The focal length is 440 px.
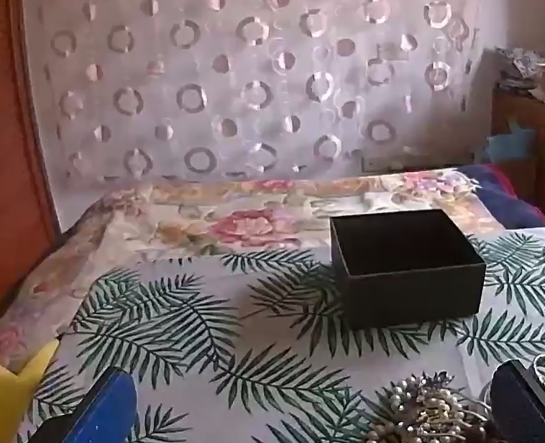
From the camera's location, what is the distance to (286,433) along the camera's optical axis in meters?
0.284

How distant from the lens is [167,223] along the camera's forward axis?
1.320 metres

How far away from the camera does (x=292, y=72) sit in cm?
207.8

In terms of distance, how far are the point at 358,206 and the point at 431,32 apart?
1.228 meters

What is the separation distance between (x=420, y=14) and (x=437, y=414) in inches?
84.61

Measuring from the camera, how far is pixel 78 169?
2189 millimetres

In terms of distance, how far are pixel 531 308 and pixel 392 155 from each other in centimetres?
196.3

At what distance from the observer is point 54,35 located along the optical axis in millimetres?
1915

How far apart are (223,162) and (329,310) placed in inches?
74.18

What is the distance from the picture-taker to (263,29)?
1988mm

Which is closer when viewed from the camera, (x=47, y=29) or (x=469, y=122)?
(x=47, y=29)

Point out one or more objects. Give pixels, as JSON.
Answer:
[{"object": "open black box", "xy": [409, 269]}]

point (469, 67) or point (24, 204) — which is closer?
point (24, 204)

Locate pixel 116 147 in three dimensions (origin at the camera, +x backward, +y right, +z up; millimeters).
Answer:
(-2166, -805, 385)

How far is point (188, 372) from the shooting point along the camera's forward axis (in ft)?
1.148

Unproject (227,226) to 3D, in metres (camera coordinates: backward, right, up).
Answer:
(-1.283, -0.130, -0.015)

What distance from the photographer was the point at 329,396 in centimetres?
31.2

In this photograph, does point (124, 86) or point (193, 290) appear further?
point (124, 86)
